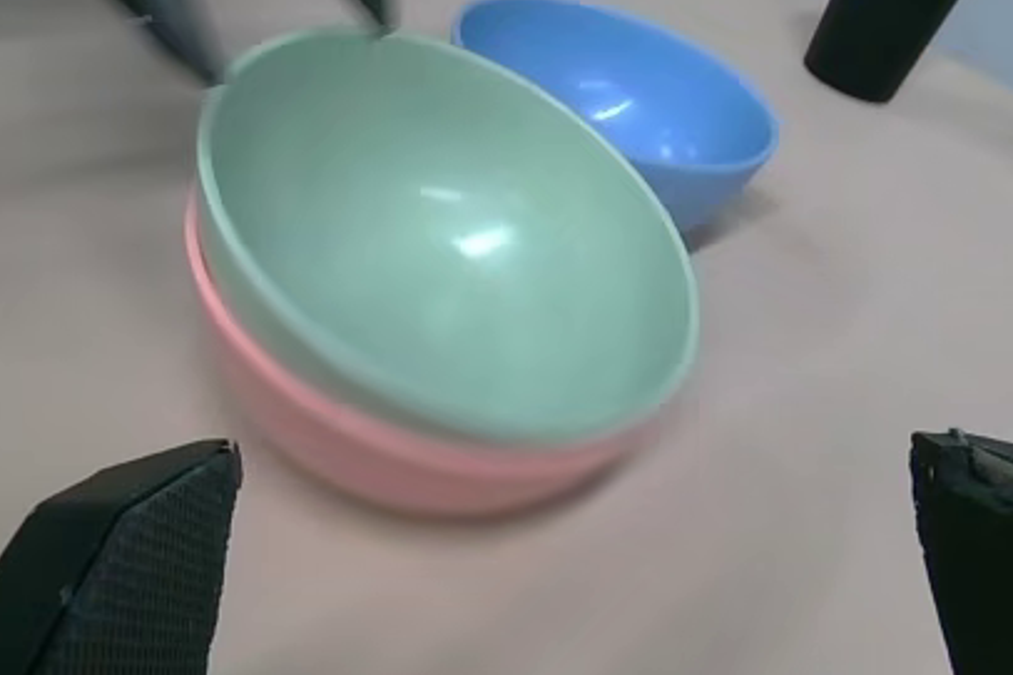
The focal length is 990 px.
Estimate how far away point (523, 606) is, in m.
0.246
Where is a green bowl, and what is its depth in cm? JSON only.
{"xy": [431, 240], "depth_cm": 31.0}
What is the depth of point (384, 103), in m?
0.289
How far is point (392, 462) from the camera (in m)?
0.225
